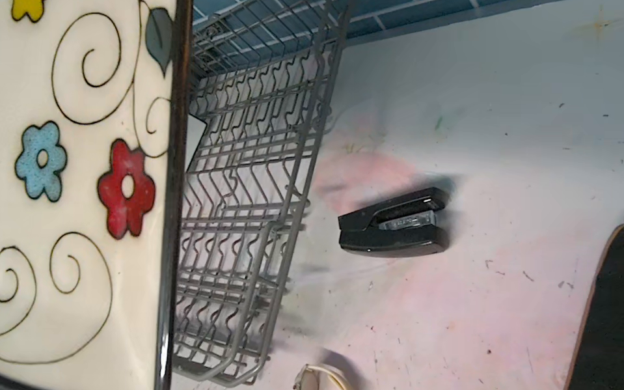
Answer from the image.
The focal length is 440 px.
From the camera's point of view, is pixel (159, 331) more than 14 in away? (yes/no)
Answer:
No.
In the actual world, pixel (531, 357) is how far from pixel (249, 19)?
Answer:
526 mm.
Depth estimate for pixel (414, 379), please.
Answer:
357 mm.
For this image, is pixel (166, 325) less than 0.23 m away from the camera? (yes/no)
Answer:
Yes.
